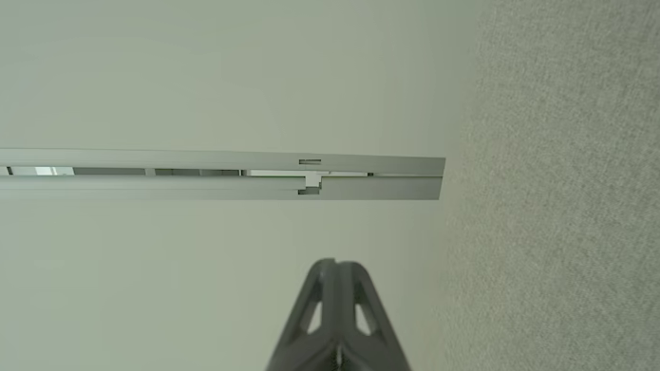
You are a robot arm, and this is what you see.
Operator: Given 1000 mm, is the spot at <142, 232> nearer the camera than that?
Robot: yes
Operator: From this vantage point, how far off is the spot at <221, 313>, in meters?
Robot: 0.588 m
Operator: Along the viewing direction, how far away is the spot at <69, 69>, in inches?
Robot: 18.3 in
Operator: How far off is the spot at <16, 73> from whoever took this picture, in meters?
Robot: 0.464 m
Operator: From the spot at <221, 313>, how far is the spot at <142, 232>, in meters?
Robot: 0.145 m
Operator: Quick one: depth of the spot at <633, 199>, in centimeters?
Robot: 18.4 cm
